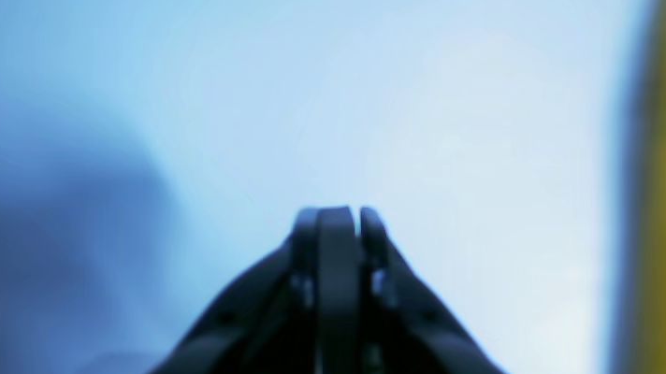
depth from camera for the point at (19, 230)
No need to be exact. The distance between the lens and the point at (19, 230) is 8 in.
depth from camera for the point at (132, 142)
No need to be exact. The distance between the lens and the point at (132, 142) is 8 in.
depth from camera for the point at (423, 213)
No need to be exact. The distance between the lens and the point at (423, 213) is 8 in.
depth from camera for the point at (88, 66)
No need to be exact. The distance between the lens and the point at (88, 66) is 8 in.
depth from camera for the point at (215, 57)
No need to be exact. The distance between the lens and the point at (215, 57) is 8 in.
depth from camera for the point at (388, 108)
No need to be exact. The distance between the lens and the point at (388, 108) is 8 in.
